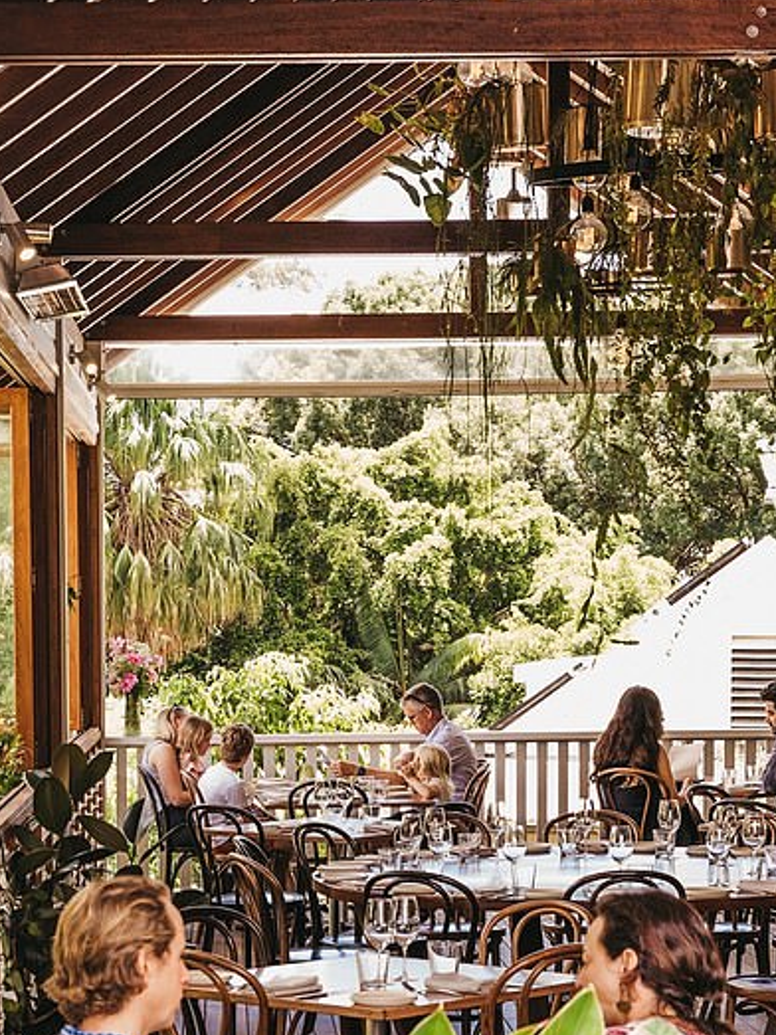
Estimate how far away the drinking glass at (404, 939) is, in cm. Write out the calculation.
Edge pixels: (403, 893), (411, 989)
Actual span ≈ 25.7 cm
Span in pixels = √((411 − 403)² + (989 − 893)²) = 96 px
Focal length ≈ 1870 px
Depth = focal length × actual span ÷ span in pixels = 1870 × 25.7 ÷ 96 = 500.6 cm
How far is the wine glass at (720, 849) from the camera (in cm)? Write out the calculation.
Edge pixels: (721, 813), (717, 887)
Actual span ≈ 26.6 cm
Span in pixels = √((721 − 717)² + (887 − 813)²) = 74 px
Depth = focal length × actual span ÷ span in pixels = 1870 × 26.6 ÷ 74 = 672.2 cm
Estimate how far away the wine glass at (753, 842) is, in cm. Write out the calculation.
Edge pixels: (753, 812), (753, 880)
Actual span ≈ 24.6 cm
Span in pixels = 880 − 812 = 68 px
Depth = focal length × actual span ÷ span in pixels = 1870 × 24.6 ÷ 68 = 676.5 cm
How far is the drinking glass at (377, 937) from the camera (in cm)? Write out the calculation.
Edge pixels: (382, 897), (370, 987)
Actual span ≈ 23.7 cm
Span in pixels = √((382 − 370)² + (987 − 897)²) = 91 px
Depth = focal length × actual span ÷ span in pixels = 1870 × 23.7 ÷ 91 = 487.0 cm
